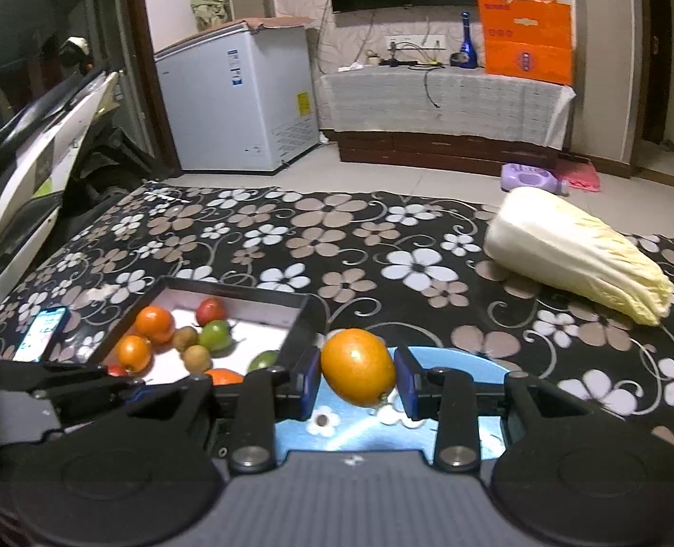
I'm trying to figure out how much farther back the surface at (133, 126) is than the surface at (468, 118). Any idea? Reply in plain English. Looks like 53.2 cm.
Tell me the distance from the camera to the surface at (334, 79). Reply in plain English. Approximately 159.6 cm.
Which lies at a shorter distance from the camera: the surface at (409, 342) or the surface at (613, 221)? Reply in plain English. The nearer one is the surface at (409, 342).
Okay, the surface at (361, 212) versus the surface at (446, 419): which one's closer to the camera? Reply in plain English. The nearer one is the surface at (446, 419).
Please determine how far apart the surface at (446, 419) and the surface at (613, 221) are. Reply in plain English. My estimate is 161.1 cm.
